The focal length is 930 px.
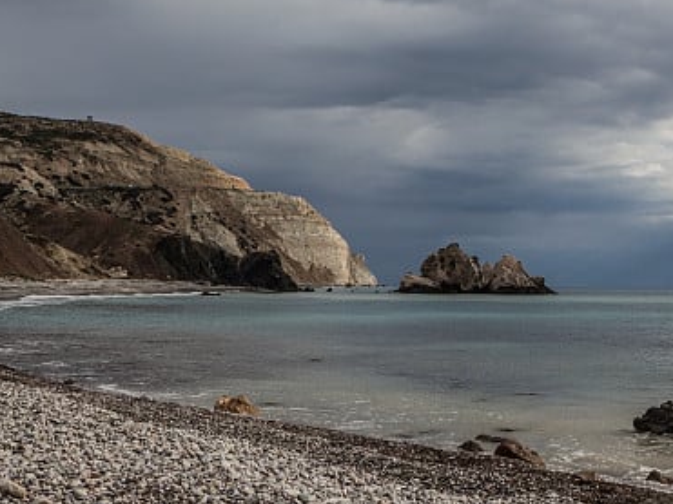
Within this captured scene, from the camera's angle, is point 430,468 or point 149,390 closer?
point 430,468

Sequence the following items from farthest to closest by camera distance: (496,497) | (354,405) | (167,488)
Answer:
1. (354,405)
2. (496,497)
3. (167,488)

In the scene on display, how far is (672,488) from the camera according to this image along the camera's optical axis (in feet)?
69.7

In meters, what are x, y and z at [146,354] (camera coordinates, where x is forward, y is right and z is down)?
(53.54, -10.71, 5.78)

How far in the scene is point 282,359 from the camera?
5356 cm

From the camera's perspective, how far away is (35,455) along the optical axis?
15.8 meters

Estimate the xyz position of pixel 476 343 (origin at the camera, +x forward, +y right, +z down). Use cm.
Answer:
(7069, 1060, 693)

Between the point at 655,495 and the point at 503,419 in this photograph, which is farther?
the point at 503,419

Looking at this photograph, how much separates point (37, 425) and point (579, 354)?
46.9 meters

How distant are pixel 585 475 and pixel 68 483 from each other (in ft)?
40.0

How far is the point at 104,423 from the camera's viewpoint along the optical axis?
21.4 meters

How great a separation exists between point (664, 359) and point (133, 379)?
33.8 m

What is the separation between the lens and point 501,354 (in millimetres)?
60124

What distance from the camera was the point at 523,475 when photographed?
68.1ft

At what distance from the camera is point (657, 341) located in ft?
247

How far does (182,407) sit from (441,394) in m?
12.6

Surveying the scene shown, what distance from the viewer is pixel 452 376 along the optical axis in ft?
152

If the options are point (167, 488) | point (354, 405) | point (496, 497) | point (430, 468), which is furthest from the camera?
point (354, 405)

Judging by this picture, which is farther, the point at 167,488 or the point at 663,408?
the point at 663,408

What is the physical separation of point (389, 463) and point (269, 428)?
5.67 meters

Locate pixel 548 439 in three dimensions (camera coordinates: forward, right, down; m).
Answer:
(28.19, 6.40, 5.65)

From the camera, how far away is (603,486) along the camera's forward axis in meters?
20.2

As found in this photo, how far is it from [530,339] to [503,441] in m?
52.1
